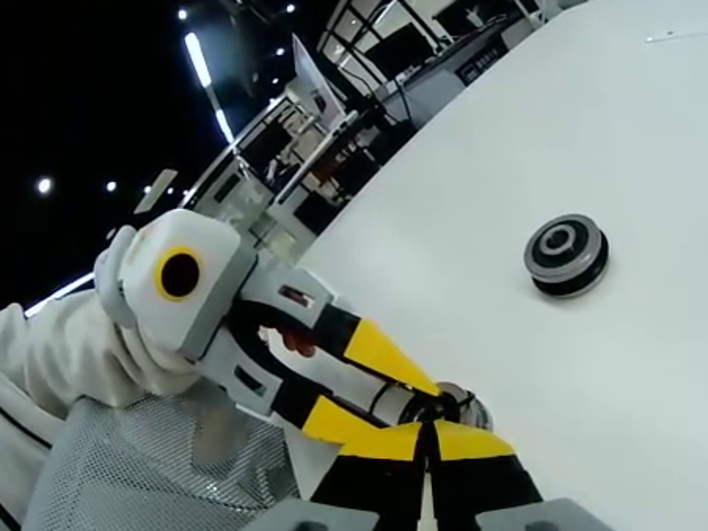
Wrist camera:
How far are pixel (503, 146) and the held wheel at (457, 401) from each other?
~26.9 centimetres.
depth check: the held wheel at (457, 401) beyond pixel (635, 391)?
Yes.
Quick one: depth of pixel (223, 153)?
~524.7 centimetres.
Depth reading at pixel (338, 132)?
~68.0 centimetres.
